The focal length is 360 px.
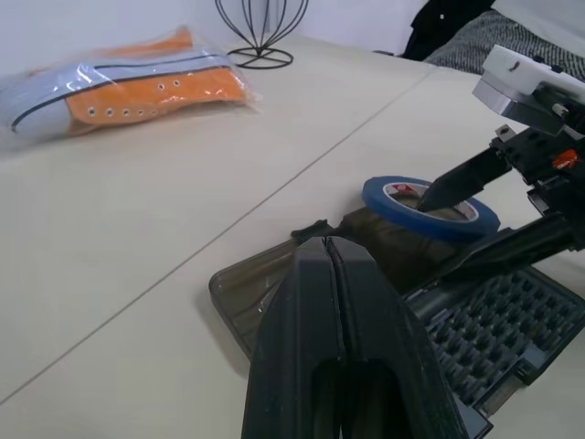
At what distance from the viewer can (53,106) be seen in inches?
13.51

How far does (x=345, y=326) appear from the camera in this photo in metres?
0.061

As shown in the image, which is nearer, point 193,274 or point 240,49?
point 193,274

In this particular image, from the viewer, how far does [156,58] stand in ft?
1.349

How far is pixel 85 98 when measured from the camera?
35.7 centimetres

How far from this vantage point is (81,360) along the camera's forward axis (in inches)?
8.09

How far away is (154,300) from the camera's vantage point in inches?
9.41

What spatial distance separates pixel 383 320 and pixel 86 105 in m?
0.396

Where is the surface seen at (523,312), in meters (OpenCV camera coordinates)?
(0.140, 0.055, 0.217)

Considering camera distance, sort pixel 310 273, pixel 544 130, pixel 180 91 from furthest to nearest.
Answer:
1. pixel 180 91
2. pixel 544 130
3. pixel 310 273

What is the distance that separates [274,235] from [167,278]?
0.285ft

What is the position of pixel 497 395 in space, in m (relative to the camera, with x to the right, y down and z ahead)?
(0.106, 0.090, 0.184)

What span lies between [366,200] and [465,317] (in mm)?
110

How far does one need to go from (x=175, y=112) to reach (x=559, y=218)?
0.425m

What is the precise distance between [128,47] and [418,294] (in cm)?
44.3

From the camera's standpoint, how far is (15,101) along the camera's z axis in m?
0.343

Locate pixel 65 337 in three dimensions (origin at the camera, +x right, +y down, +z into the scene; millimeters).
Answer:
(-137, 70, 216)

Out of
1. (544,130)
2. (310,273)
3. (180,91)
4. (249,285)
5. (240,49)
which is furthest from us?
(240,49)

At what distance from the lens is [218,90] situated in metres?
0.447

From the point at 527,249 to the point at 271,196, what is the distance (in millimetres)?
203

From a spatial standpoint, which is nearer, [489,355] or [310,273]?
[310,273]

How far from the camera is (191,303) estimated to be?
9.36 inches

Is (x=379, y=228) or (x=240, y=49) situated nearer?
(x=379, y=228)
